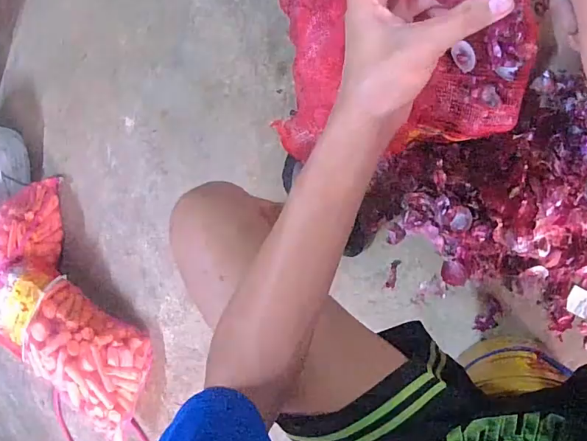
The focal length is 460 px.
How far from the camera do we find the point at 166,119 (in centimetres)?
107.7

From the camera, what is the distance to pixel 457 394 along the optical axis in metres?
0.461

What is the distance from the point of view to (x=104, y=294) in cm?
118.2

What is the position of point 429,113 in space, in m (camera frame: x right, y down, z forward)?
(0.217, -0.174, 0.698)

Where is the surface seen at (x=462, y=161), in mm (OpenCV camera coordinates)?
(286, -99, 731)

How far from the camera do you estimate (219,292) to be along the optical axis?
0.400m

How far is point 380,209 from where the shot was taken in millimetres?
849

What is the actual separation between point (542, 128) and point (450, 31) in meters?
0.549

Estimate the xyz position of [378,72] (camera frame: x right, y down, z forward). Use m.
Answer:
(0.051, -0.093, 0.273)

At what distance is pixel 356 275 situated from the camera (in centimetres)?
87.8

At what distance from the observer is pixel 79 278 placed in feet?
4.013

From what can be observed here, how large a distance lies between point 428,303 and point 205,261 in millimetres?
547

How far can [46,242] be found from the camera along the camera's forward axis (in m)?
1.109

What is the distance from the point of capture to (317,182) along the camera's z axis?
30.3cm
